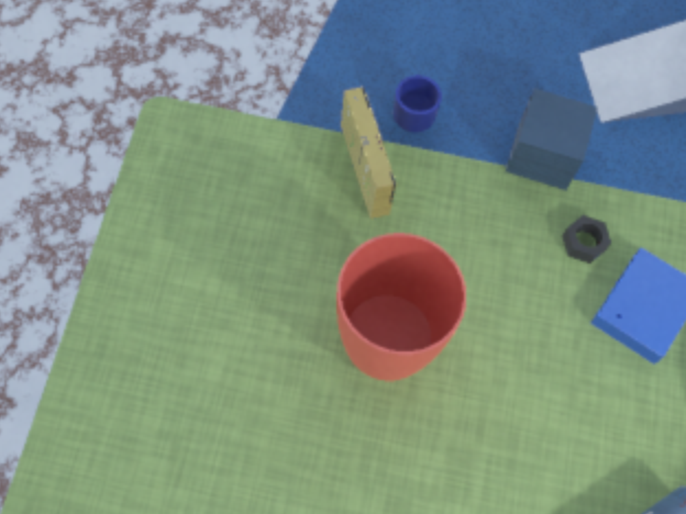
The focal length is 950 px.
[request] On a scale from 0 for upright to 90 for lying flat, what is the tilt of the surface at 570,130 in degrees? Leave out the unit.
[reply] 90
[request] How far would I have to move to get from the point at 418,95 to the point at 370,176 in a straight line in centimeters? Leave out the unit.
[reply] 12.2
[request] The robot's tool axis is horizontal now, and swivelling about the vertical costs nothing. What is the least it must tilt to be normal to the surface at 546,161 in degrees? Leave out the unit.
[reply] 1
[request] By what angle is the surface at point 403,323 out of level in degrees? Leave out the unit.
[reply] 0
